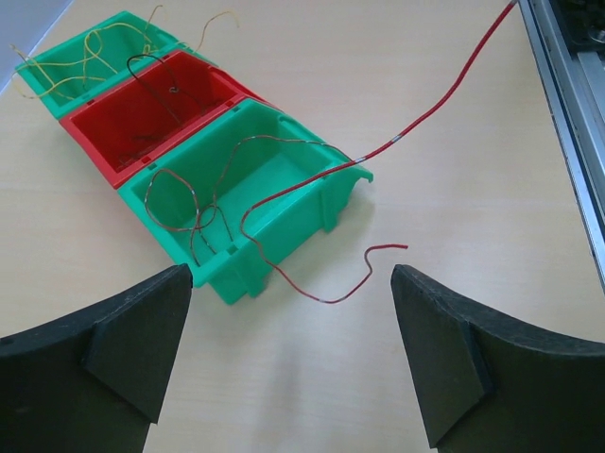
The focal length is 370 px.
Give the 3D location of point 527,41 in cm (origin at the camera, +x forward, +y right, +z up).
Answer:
(45.1, 27.5, 23.4)

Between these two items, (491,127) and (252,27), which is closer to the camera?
(491,127)

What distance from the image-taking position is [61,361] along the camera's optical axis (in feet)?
0.238

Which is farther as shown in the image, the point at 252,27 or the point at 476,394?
the point at 252,27

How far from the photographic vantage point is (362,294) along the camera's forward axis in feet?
1.017

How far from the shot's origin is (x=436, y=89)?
0.425 m

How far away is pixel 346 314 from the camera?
0.303m

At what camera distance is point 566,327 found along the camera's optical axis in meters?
0.280

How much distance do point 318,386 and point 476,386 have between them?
0.217 metres

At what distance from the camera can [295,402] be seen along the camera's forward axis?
27.4 centimetres

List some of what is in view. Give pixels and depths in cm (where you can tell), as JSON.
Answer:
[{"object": "metal rail", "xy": [567, 105], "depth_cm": 40.2}, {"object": "red bin", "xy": [156, 132], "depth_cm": 41.7}, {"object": "red cable", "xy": [440, 103]}]

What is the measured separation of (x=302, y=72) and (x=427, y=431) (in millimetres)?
441

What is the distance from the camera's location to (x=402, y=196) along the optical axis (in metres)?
0.355

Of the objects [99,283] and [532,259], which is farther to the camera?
[99,283]

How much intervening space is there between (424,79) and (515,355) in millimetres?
435

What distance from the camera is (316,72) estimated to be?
462 mm

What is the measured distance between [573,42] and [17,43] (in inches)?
29.55

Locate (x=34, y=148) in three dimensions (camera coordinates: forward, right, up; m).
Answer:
(0.444, -0.329, 0.101)
